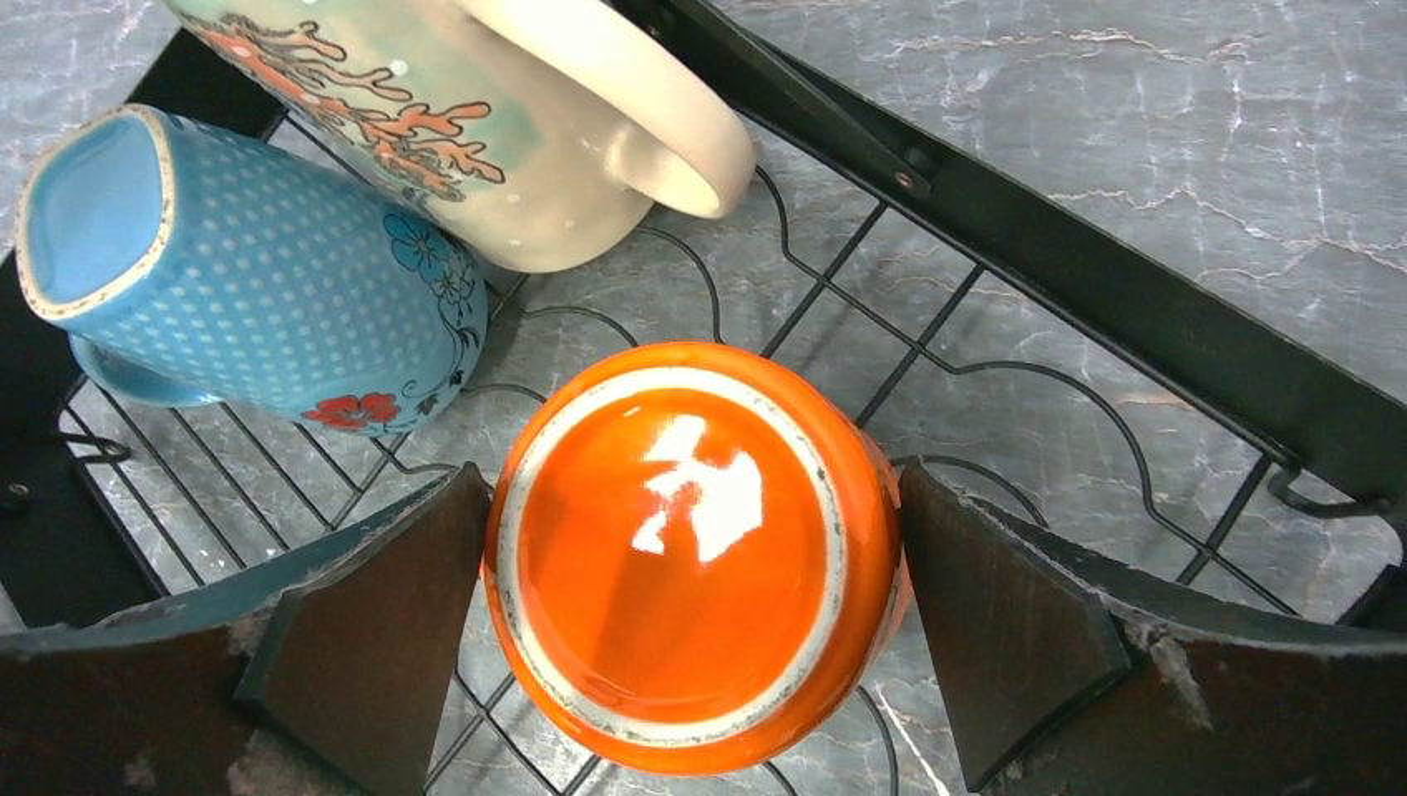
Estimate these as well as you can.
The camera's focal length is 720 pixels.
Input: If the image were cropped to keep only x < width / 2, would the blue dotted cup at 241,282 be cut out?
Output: no
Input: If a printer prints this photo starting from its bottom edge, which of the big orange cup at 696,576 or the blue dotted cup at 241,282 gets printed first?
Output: the big orange cup
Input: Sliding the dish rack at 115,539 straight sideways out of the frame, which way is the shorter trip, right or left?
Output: left
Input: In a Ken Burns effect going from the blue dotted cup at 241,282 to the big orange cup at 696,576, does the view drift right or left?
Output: right
